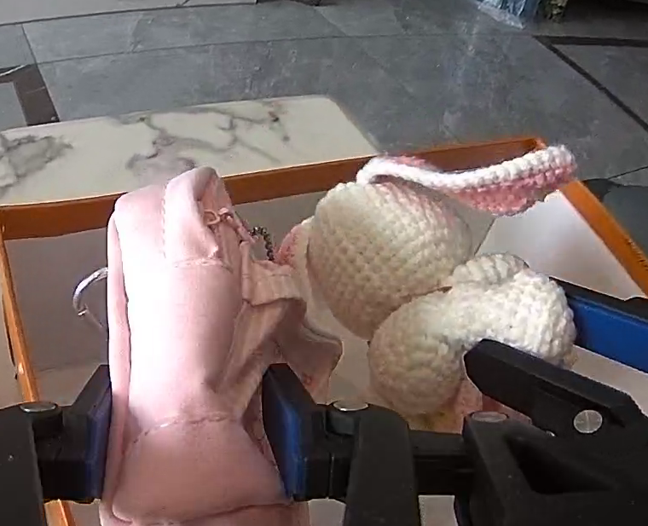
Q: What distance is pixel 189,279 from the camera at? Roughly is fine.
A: 0.12 m
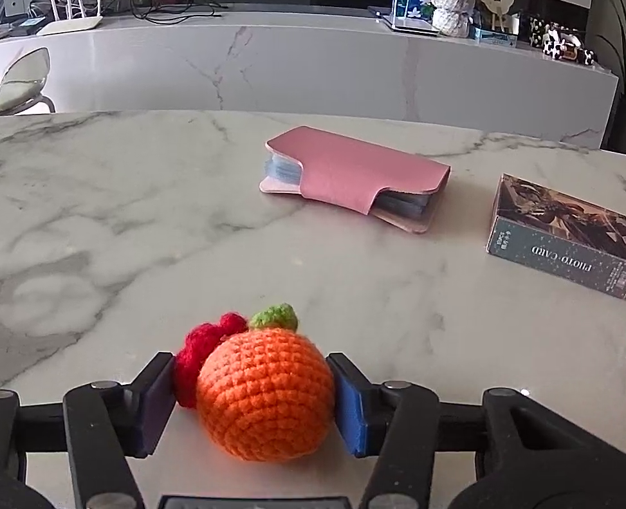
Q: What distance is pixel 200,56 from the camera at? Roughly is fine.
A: 1.23 m
